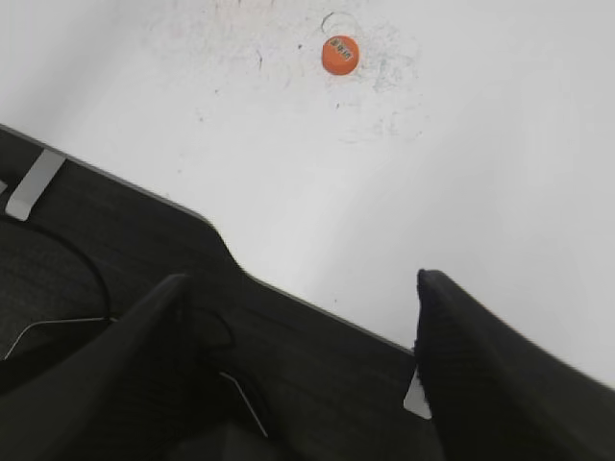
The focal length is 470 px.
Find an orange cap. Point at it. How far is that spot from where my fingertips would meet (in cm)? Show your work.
Where the fingertips would meet: pixel (305, 311), depth ≈ 12.1 cm
Orange cap: pixel (340, 50), depth ≈ 36.9 cm
Forward = object depth - fingertip depth = 36.9 - 12.1 = 24.8 cm
Right of the fingertips ≈ 2.5 cm
Down from the fingertips ≈ -15.2 cm
Straight-line distance = √(forward² + right² + down²) = √(24.8² + 2.5² + (-15.2)²) = 29.2 cm
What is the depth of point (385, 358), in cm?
101.4
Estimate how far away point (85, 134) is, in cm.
35.9
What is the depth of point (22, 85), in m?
0.374
